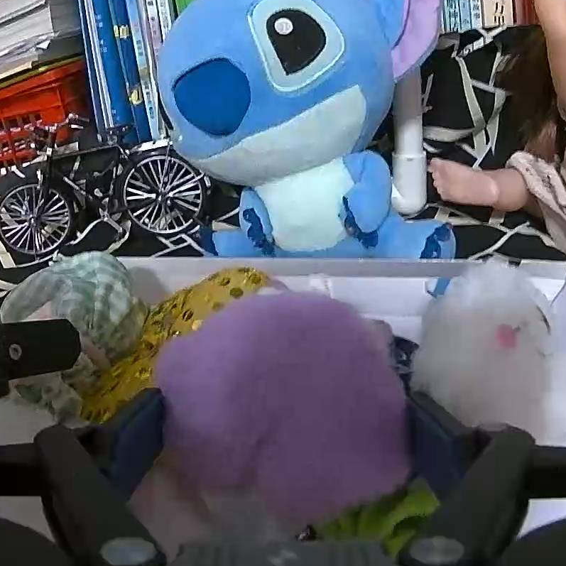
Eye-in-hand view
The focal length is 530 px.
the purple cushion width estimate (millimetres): 68
